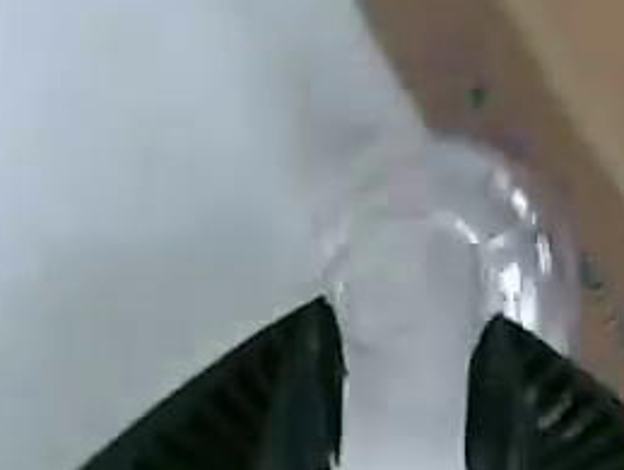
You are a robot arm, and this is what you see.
the point at (205, 3) vs the box wall at pixel (620, 232) depth delta	3.1 inches.
the point at (49, 153) vs the point at (586, 141) depth delta	2.3 inches.
the point at (234, 300) vs the point at (485, 365) depth delta	4.5 inches.
the point at (3, 44) range from camera	10.3 inches.
straight-line distance the point at (485, 365) to the box wall at pixel (620, 232)	3.1 inches.
